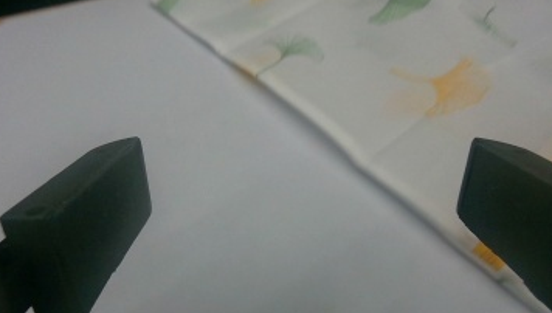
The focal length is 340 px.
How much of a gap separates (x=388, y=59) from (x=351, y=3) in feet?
0.347

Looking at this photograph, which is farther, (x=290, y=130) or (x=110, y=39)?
(x=110, y=39)

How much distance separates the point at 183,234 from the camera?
6.75 inches

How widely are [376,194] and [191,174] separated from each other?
0.108 m

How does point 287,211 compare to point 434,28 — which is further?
point 434,28

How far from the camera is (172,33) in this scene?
343 millimetres

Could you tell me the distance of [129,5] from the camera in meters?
0.399

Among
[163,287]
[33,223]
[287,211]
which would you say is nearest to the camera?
[33,223]

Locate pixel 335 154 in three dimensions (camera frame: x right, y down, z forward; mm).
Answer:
(38, -1, 213)

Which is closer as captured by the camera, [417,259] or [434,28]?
[417,259]

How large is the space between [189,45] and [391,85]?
19.0 centimetres

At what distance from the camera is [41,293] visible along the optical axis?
0.200ft

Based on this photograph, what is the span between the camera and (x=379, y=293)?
148mm

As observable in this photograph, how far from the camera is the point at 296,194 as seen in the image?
0.624 ft

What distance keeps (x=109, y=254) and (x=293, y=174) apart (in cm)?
13.6

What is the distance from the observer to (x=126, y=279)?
6.08 inches

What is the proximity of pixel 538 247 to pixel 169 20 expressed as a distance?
37.8cm

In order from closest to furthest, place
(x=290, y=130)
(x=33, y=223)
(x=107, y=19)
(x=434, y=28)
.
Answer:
(x=33, y=223)
(x=290, y=130)
(x=434, y=28)
(x=107, y=19)

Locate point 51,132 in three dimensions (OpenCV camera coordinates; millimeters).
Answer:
(-153, -16, 231)

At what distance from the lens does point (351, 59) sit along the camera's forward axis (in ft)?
0.910

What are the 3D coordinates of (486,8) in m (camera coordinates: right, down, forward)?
(0.212, -0.149, 0.335)

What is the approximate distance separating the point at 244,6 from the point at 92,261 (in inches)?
13.35

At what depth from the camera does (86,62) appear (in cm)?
30.2
